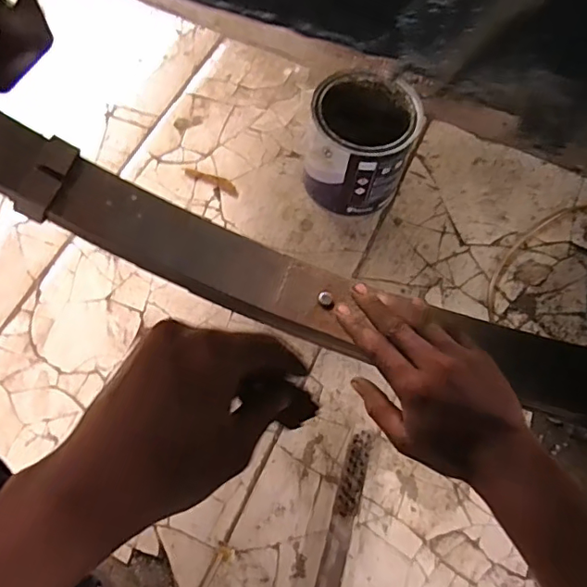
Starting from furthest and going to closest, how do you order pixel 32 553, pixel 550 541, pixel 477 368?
pixel 477 368 > pixel 550 541 > pixel 32 553

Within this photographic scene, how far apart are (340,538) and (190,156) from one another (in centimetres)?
58.3

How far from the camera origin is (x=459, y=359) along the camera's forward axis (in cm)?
40.0

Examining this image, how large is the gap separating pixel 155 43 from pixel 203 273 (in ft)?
1.97

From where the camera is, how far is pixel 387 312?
1.419ft

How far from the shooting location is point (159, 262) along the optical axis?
474 mm

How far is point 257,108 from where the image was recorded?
0.87m

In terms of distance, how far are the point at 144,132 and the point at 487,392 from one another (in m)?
0.68

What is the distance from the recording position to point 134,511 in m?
0.24

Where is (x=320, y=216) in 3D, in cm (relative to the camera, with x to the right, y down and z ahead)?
(4.1, -11.6, 80.0)

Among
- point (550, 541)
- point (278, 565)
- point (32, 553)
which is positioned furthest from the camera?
point (278, 565)

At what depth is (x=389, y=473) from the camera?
2.212 ft

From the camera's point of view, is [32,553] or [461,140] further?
[461,140]

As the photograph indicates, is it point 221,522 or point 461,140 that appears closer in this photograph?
point 221,522

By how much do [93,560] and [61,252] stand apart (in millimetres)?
610

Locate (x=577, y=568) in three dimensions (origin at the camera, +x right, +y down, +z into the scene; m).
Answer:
(0.174, 0.169, 0.328)

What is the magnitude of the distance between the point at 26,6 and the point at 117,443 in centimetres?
27.2

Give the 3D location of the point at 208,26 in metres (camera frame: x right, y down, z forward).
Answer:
(-0.146, -0.459, 0.918)

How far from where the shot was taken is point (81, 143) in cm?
81.6

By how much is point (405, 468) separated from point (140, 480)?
1.660 feet

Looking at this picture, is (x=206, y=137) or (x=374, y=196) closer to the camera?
(x=374, y=196)

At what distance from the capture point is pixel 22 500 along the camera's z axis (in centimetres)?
22.9

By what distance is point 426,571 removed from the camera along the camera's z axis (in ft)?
2.05
